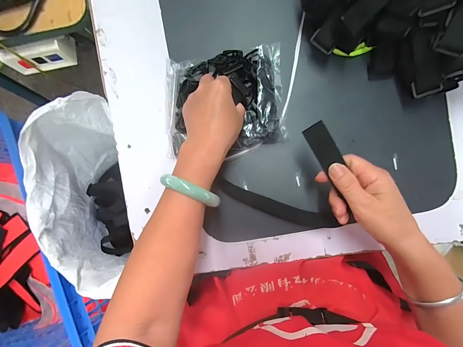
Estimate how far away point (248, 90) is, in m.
0.355
